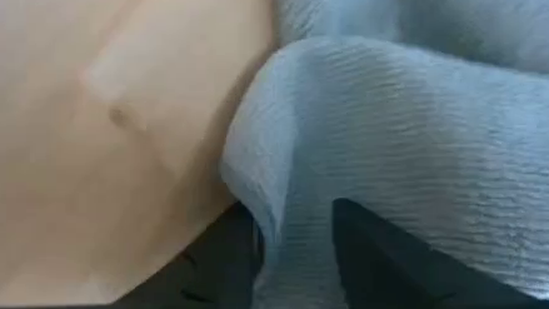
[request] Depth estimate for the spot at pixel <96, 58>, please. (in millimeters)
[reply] 70mm
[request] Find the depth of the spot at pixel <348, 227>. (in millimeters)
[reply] 93mm
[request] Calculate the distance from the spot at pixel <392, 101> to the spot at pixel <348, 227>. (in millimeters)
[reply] 33mm
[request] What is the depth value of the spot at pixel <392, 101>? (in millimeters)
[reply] 101mm
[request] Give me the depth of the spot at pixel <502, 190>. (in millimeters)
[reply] 91mm
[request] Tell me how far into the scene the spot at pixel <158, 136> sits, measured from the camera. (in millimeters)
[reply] 83mm
